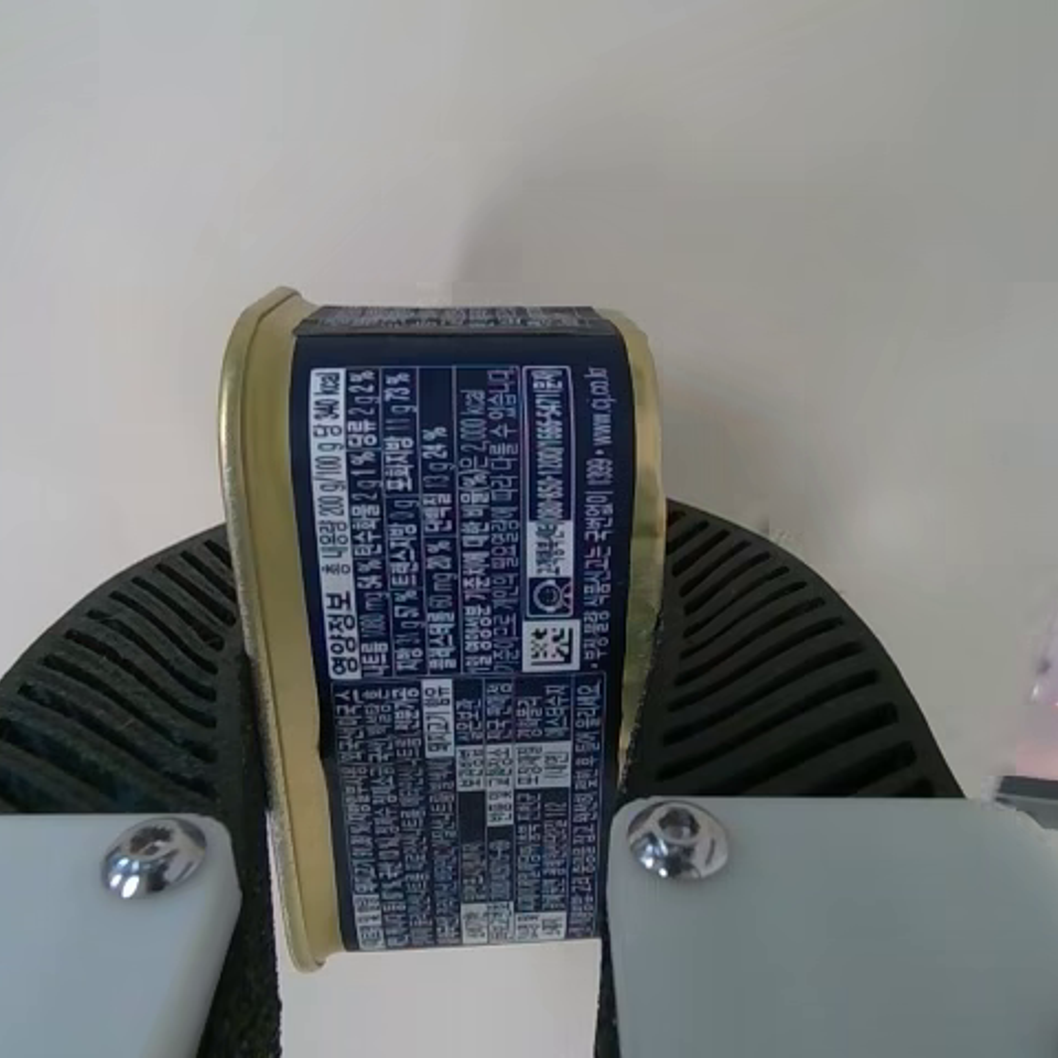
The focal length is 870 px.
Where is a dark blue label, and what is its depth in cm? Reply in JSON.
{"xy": [461, 461], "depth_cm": 8.9}
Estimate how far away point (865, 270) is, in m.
0.171
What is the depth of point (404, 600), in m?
0.092
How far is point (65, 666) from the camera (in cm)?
8.9
